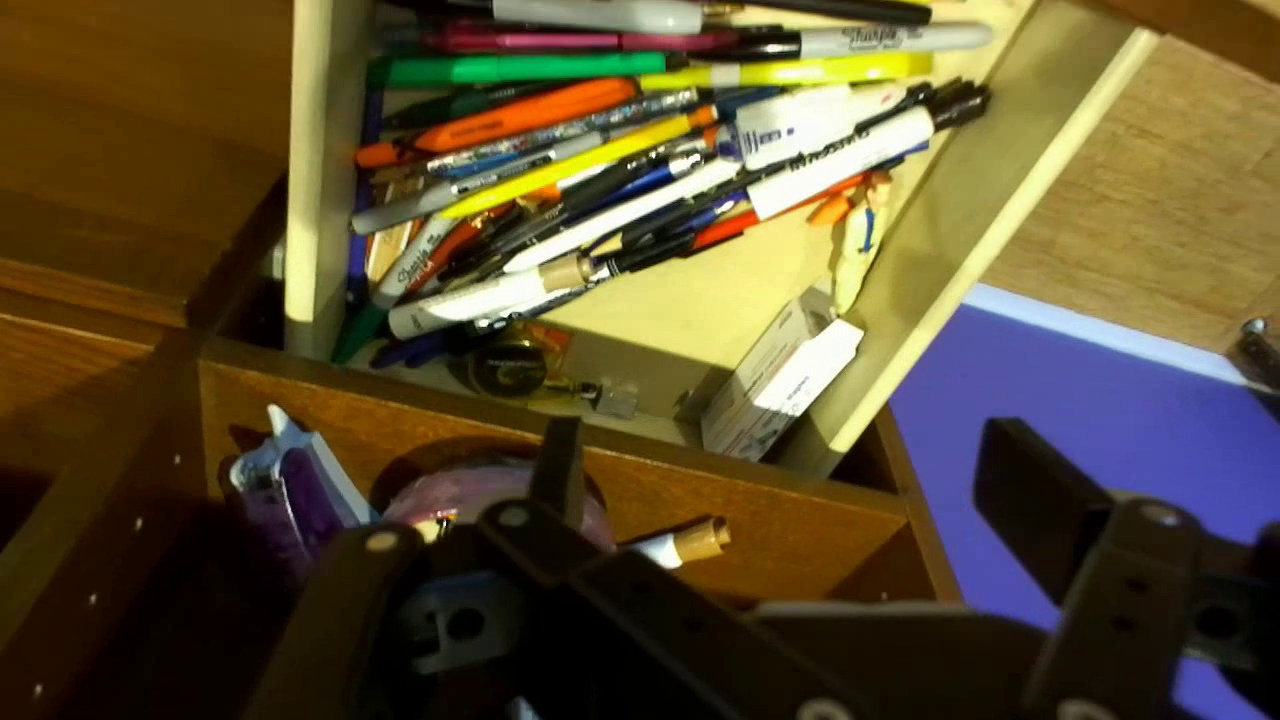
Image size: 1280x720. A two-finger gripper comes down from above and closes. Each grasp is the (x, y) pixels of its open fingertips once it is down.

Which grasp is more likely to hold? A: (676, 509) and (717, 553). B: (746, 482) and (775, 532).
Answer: A

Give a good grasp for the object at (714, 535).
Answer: [[667, 499], [720, 562]]

